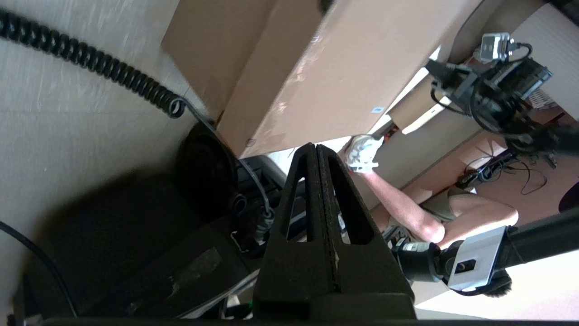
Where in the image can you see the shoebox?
[326, 68]

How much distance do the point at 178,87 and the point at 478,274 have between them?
61.4 cm

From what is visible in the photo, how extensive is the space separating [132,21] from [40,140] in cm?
17.8

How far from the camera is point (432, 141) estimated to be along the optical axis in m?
1.258

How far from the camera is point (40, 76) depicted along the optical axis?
280 mm

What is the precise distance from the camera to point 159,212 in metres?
0.407

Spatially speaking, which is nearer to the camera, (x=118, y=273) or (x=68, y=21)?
(x=68, y=21)

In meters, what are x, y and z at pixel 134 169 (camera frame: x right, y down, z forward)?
(-0.257, 0.004, 0.497)

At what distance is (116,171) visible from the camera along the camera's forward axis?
0.472 metres

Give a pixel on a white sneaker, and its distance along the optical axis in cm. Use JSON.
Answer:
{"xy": [361, 153], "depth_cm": 105.8}

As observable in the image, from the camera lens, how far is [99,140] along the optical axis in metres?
0.395

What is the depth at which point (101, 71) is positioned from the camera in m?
0.253

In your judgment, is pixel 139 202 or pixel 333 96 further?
pixel 139 202

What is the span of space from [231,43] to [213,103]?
0.056 metres

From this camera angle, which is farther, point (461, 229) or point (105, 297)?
point (461, 229)

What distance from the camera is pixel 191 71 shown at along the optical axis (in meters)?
0.297

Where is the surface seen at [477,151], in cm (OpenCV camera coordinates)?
(81.2, -6.8, 125.1)

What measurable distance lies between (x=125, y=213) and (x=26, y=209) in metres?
0.142

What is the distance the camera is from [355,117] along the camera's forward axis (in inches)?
15.65
